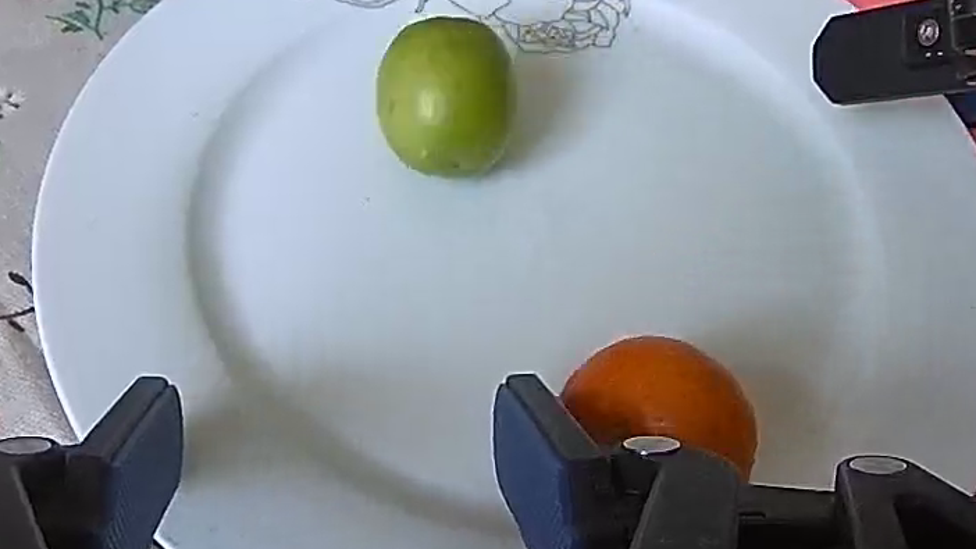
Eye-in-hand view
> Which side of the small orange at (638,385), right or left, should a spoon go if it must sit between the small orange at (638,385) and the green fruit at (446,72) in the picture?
Left.
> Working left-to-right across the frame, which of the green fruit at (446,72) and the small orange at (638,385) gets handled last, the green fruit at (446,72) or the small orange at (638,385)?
The small orange.
